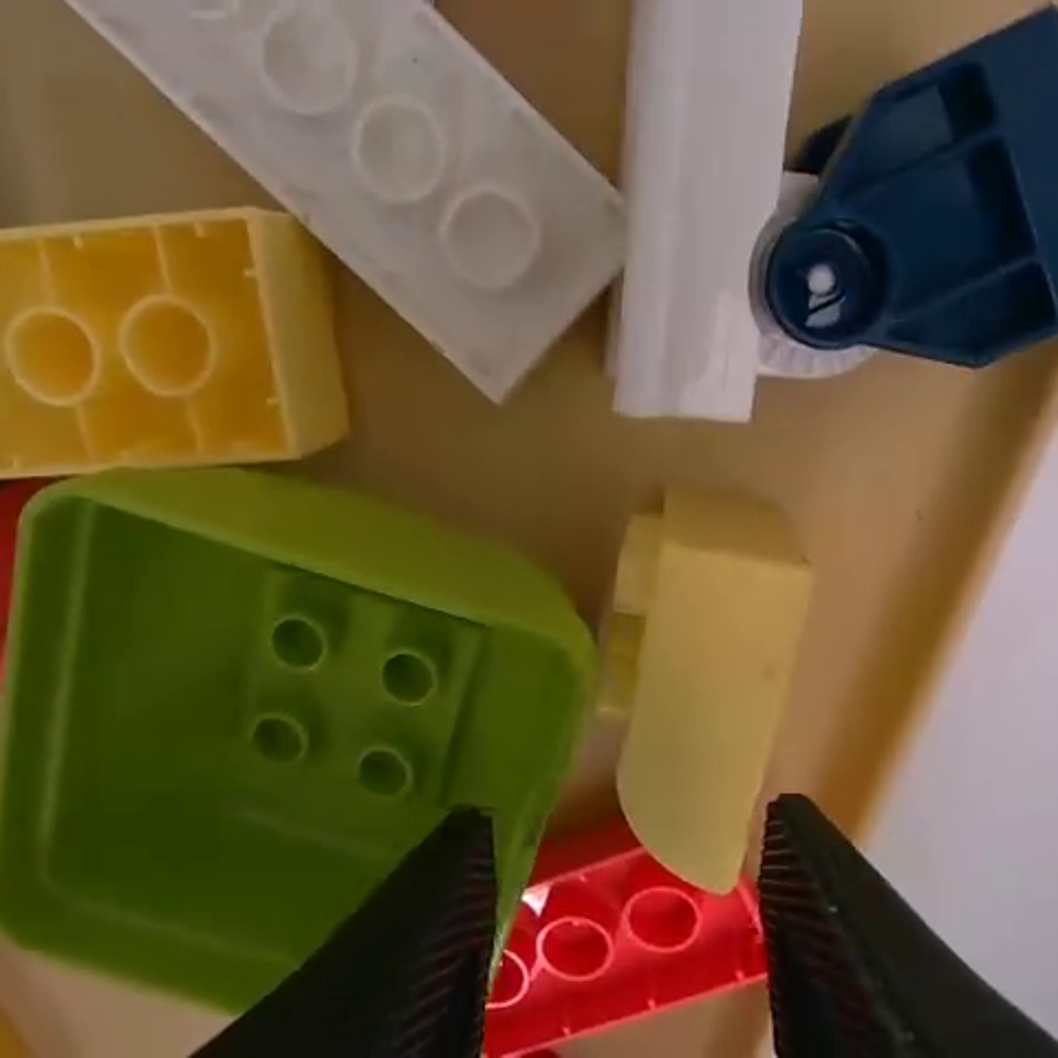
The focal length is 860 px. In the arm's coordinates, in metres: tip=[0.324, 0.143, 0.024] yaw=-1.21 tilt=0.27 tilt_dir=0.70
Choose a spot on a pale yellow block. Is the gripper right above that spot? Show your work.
Pale yellow block: at (717, 660)
Where the gripper would land: (644, 766)
Gap right in the picture ≈ 0.009 m
Gap up in the picture ≈ 0.016 m
Picture right, in the arm's axes = (cos(yaw), sin(yaw)) = (cos(-1.21), sin(-1.21)) = (0.353, -0.936)
Picture up, in the arm's axes = (-sin(yaw), cos(yaw)) = (0.936, 0.353)
Move = gap right · picture right + gap up · picture up = 0.009 · (0.353, -0.936) + 0.016 · (0.936, 0.353) = (0.018, -0.003) m
New position = tip + move = (0.324, 0.143) + (0.018, -0.003) = (0.342, 0.140) m
Distance to move = √(0.018² + (-0.003)²) = 0.018 m
Lined up (within 0.02 m)? 0.018 < 0.02, so yes
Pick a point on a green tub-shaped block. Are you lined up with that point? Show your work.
Green tub-shaped block: at (236, 728)
Where the gripper would land: (644, 766)
Gap right in the picture ≈ -0.062 m
Gap up in the picture ≈ -0.001 m
Picture right, in the arm's axes = (cos(yaw), sin(yaw)) = (cos(-1.21), sin(-1.21)) = (0.353, -0.936)
Picture up, in the arm's axes = (-sin(yaw), cos(yaw)) = (0.936, 0.353)
Move = gap right · picture right + gap up · picture up = -0.062 · (0.353, -0.936) + (-0.001) · (0.936, 0.353) = (-0.023, 0.058) m
New position = tip + move = (0.324, 0.143) + (-0.023, 0.058) = (0.301, 0.201) m
Distance to move = √((-0.023)² + 0.058²) = 0.062 m
Lined up (within 0.02 m)? 0.062 ≥ 0.02, so no
